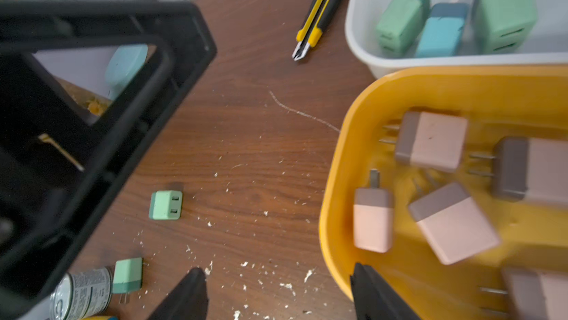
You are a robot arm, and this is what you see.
If this photo were flipped top-to-bottom, on which side of centre would the yellow bin at column 530, row 101 be: right or left? Answer: right
Would cropping away the left half of this picture keep the part of the yellow bin at column 530, row 101 in view? Answer: yes
